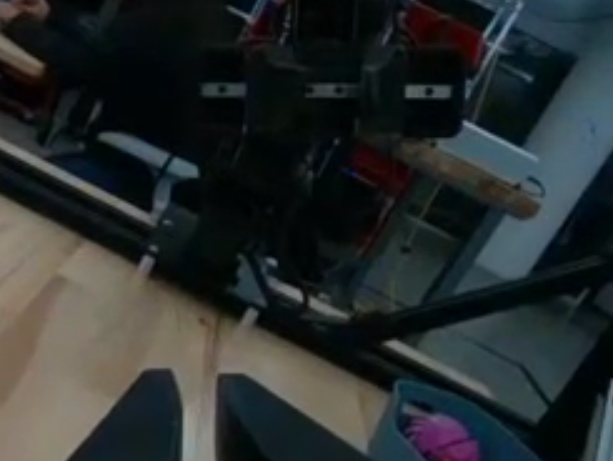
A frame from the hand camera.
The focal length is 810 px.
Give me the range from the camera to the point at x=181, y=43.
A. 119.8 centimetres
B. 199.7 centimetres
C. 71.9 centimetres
B.
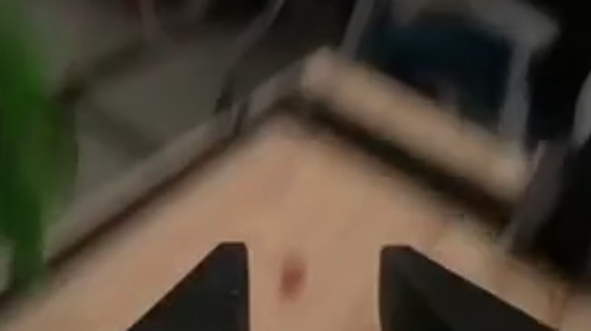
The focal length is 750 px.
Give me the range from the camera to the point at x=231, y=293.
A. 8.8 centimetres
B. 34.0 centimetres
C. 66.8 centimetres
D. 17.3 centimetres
A.
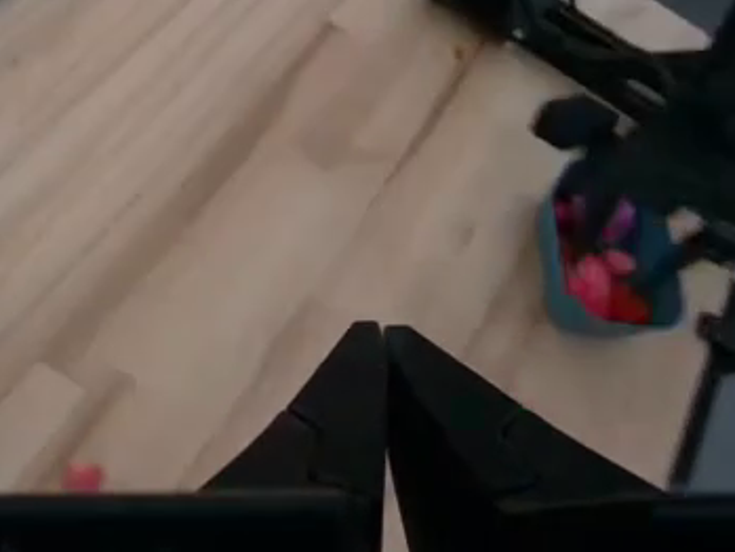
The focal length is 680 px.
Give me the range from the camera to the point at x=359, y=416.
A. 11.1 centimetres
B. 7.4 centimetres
B.
